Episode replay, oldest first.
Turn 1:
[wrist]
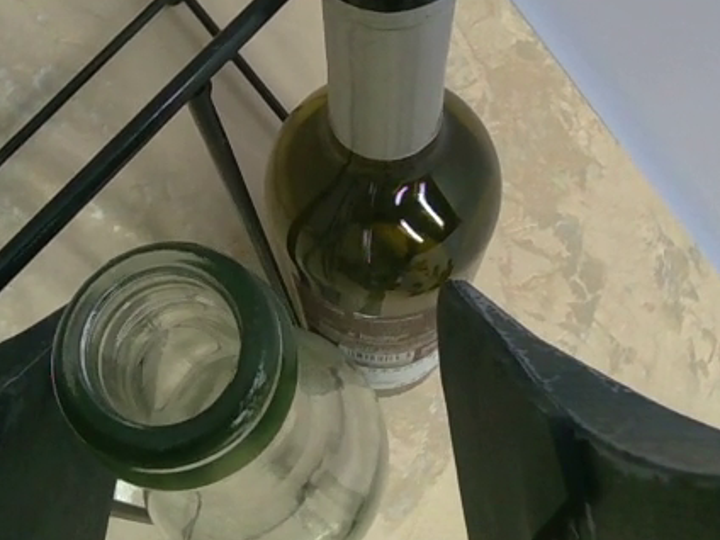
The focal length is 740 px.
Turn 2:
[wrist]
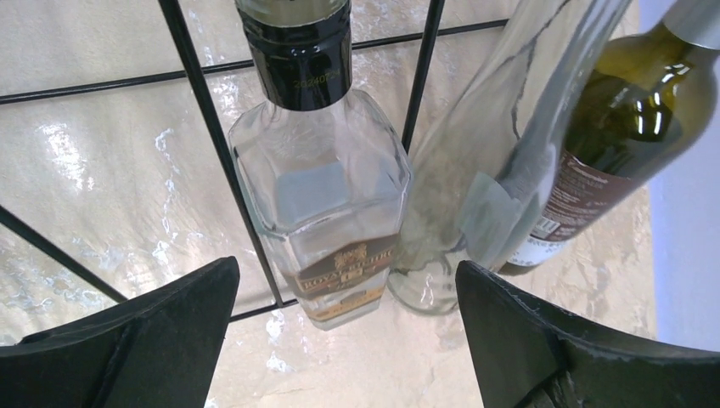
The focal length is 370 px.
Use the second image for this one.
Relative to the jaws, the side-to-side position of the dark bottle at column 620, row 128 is 5.4 inches right.
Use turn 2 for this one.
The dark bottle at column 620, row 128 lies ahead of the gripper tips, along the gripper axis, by 2.8 inches.
